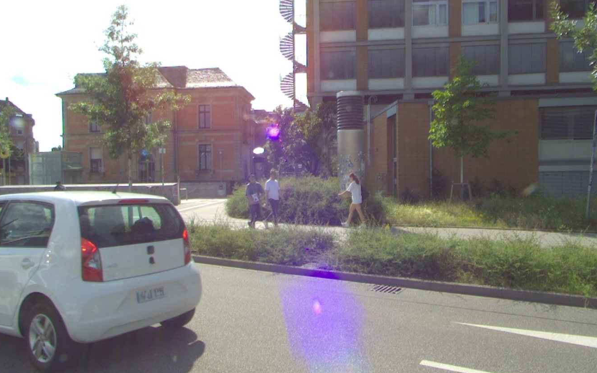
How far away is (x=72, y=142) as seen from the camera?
48069mm

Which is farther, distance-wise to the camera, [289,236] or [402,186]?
[402,186]

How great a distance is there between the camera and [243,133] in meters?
48.8

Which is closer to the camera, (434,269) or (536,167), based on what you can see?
(434,269)

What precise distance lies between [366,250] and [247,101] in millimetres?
43848

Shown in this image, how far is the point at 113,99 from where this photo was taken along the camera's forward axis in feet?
38.1

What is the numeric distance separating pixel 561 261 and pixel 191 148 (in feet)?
142

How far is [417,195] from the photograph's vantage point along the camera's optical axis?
21276 millimetres

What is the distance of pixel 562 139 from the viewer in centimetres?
2060

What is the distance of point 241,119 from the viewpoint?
4708cm

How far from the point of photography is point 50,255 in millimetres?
3623

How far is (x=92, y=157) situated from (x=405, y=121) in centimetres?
3863

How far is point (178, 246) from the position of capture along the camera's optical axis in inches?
169

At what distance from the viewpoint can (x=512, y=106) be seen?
20.7 metres

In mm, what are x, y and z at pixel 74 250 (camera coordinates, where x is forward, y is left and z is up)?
(3552, 1826, -499)

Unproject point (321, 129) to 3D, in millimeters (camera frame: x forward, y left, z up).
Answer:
(35418, -1861, 4348)

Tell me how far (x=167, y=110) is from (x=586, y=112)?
18.7 metres

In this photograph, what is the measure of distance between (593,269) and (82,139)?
1989 inches

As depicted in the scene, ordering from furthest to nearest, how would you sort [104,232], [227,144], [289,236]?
1. [227,144]
2. [289,236]
3. [104,232]

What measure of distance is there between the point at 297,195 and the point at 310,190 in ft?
1.76

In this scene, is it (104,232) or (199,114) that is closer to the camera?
(104,232)

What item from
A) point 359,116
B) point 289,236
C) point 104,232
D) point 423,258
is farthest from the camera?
point 359,116

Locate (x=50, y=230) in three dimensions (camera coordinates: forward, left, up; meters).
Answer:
(3.65, 2.08, -0.35)
